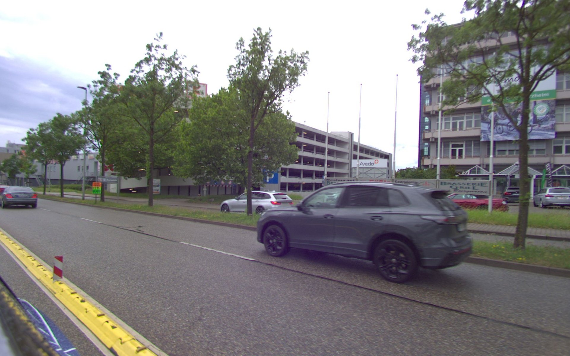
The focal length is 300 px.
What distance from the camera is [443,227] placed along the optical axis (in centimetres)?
435

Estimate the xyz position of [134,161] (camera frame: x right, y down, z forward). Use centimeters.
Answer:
(-1742, -183, 3522)

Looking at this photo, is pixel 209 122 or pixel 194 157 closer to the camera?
pixel 194 157

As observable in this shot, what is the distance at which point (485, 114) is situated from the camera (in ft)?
143

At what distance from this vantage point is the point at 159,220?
14.0 m

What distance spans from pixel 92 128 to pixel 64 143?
7392 mm

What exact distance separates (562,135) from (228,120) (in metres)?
44.3

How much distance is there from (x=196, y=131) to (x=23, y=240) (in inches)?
841

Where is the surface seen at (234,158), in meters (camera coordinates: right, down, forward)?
(-3.99, -1.54, 25.95)

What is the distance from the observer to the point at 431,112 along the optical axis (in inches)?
1881

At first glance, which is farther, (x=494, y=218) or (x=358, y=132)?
(x=358, y=132)

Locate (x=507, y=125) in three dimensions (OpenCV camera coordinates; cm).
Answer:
(3224, -716, 4204)

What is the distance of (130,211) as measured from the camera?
1833 cm

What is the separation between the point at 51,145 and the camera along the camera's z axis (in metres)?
30.7

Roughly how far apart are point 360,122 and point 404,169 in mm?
31104

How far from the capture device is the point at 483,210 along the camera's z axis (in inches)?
165

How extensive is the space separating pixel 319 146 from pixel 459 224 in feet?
221

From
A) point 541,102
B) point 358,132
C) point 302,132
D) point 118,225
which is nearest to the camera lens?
point 118,225

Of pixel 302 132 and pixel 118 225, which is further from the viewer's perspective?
pixel 302 132

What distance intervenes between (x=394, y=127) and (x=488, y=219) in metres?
13.7

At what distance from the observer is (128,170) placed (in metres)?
40.0

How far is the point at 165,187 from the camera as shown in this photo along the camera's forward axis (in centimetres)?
4479

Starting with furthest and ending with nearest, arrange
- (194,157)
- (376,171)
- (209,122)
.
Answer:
1. (376,171)
2. (209,122)
3. (194,157)
